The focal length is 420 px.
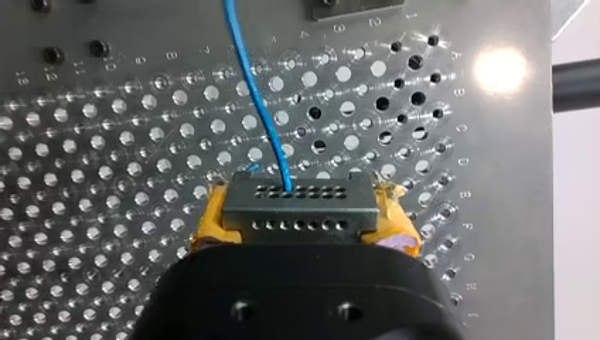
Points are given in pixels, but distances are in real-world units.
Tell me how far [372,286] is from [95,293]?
0.909 ft

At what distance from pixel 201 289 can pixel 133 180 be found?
22.2 cm

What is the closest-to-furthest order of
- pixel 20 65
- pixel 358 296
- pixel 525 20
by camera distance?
1. pixel 358 296
2. pixel 525 20
3. pixel 20 65

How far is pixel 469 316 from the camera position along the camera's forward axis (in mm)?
297

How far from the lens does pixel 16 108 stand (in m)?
0.278

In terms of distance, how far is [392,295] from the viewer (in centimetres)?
7.8

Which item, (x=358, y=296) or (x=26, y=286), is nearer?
(x=358, y=296)

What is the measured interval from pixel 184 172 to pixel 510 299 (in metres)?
0.234

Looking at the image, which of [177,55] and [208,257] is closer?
[208,257]

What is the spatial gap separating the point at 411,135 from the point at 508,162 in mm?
63

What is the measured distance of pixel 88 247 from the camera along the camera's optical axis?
295 millimetres

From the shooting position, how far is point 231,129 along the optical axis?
0.876 ft

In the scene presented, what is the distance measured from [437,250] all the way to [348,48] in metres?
0.145

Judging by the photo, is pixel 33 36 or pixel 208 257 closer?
pixel 208 257

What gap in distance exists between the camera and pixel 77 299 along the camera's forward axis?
0.304 metres

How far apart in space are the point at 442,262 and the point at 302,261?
0.228 m

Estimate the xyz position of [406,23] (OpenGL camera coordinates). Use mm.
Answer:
(60, 91, -245)

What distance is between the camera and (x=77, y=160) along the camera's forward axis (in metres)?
0.281

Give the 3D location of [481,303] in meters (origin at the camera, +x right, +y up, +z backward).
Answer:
(0.124, -0.084, -0.294)

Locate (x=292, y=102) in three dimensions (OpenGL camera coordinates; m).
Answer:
(-0.006, 0.049, -0.261)

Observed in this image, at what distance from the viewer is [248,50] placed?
256 mm

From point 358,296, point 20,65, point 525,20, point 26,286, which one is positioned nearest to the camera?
point 358,296

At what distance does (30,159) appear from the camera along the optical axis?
0.935 ft
